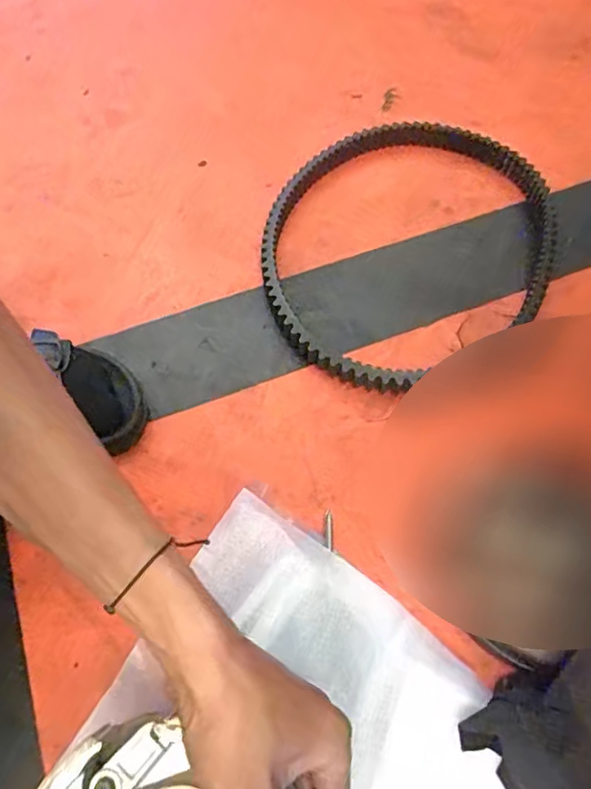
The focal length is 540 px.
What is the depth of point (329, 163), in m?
0.538
